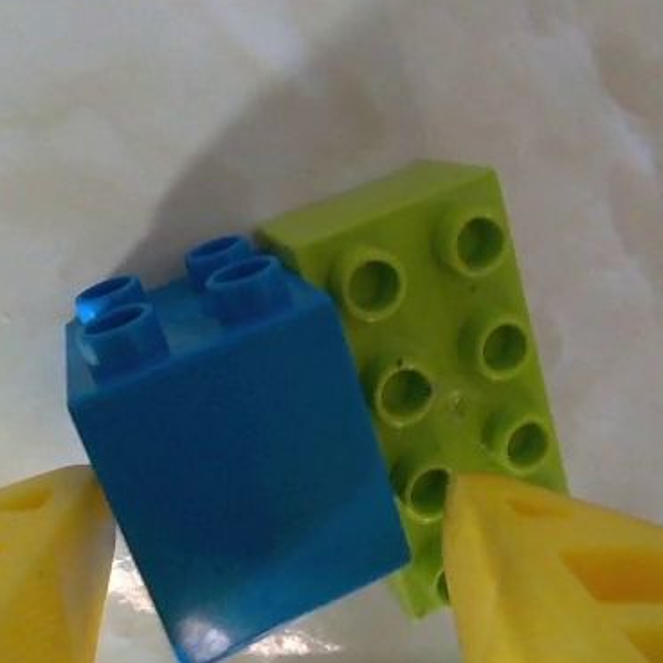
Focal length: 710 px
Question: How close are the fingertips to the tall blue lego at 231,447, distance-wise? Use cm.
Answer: 1.7

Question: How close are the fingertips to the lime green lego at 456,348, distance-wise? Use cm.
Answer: 3.3

